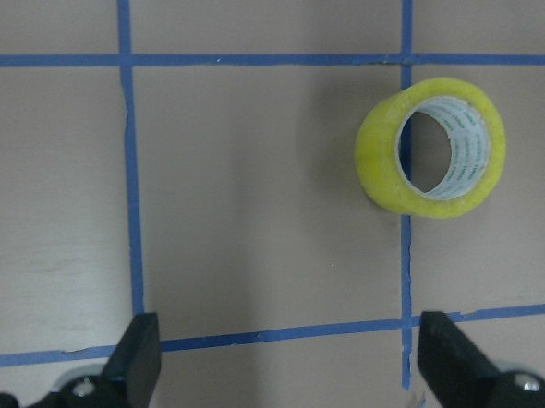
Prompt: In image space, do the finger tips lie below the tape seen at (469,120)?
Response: yes

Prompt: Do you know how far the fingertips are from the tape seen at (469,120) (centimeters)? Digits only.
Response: 28.4

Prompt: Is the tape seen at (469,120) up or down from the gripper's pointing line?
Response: up

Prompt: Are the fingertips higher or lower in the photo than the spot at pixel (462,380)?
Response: higher

